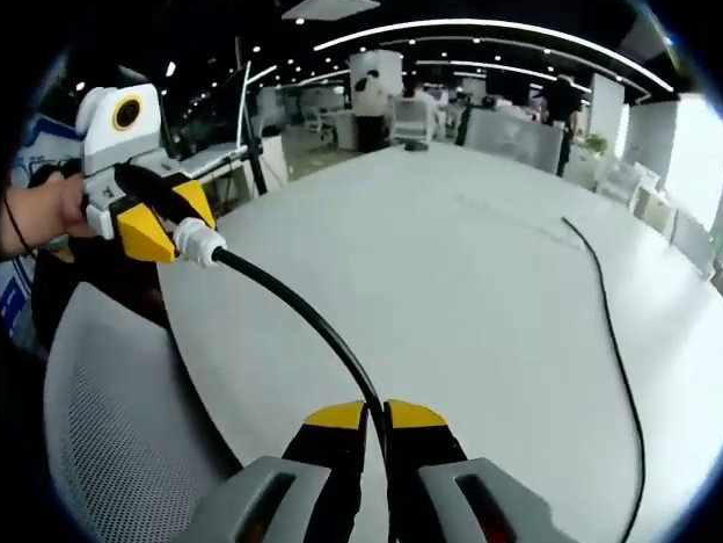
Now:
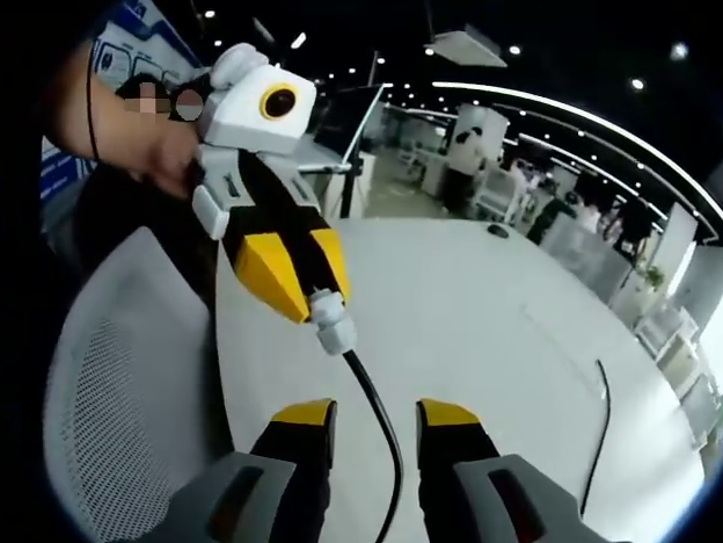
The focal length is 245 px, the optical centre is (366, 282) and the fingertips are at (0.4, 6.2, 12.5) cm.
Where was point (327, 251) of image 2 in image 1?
[188, 197]
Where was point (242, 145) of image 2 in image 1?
[114, 161]
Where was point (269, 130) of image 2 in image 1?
[128, 138]
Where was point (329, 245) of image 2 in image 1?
[190, 192]
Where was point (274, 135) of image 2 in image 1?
[133, 139]
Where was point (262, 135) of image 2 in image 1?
[124, 144]
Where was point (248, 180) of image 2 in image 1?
[121, 182]
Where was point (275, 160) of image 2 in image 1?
[144, 158]
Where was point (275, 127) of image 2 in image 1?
[131, 133]
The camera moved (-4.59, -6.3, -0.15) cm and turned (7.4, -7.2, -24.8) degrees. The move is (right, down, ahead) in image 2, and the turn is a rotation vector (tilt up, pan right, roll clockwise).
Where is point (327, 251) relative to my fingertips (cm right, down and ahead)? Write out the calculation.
Match in image 1: (188, 197)
Lens distortion: too large to triangulate
Depth by eye ≈ 13.5 cm
Right of the camera = (x - centre x) · depth / focal length = (327 - 366) · 13.5 / 245 = -2.1 cm
Down from the camera = (y - centre y) · depth / focal length = (251 - 282) · 13.5 / 245 = -1.7 cm
From the fingertips = (right, down, depth) - fingertips = (-2.1, -1.7, 13.5) - (0.4, 6.2, 12.5) = (-2.5, -7.9, 1.0) cm
Between the fingers? no
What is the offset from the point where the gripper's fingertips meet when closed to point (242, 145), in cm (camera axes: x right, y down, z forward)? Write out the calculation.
Match in image 1: (114, 161)
Lens distortion: too large to triangulate
Depth by eye ≈ 13.6 cm
Right of the camera ≈ -8.6 cm
Down from the camera ≈ -9.5 cm
From the fingertips = (right, down, depth) - fingertips = (-8.6, -9.5, 13.6) - (0.4, 6.2, 12.5) = (-9.0, -15.7, 1.1) cm
Between the fingers? no
